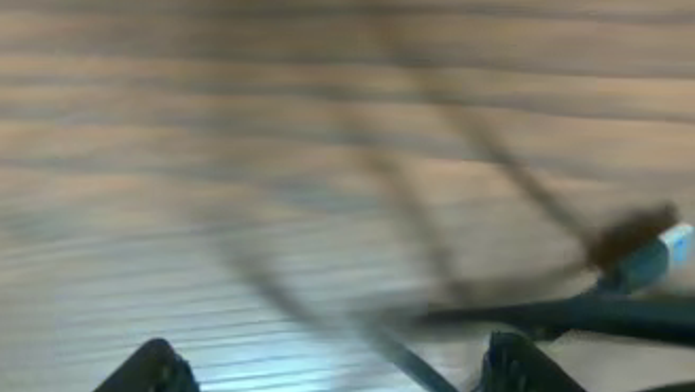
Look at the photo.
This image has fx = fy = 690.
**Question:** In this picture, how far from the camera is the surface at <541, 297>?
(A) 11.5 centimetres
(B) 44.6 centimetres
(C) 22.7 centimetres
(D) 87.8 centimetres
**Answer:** C

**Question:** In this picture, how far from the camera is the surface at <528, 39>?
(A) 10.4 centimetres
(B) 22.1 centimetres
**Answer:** B

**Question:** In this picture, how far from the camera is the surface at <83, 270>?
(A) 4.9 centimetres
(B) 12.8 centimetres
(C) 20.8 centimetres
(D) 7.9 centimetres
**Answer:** C

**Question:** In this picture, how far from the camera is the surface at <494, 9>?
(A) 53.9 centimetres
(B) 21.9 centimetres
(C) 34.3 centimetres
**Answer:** B

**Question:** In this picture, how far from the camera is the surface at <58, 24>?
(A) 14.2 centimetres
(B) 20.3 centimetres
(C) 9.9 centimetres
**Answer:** B

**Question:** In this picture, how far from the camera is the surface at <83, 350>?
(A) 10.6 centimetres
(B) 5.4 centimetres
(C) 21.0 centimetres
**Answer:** C

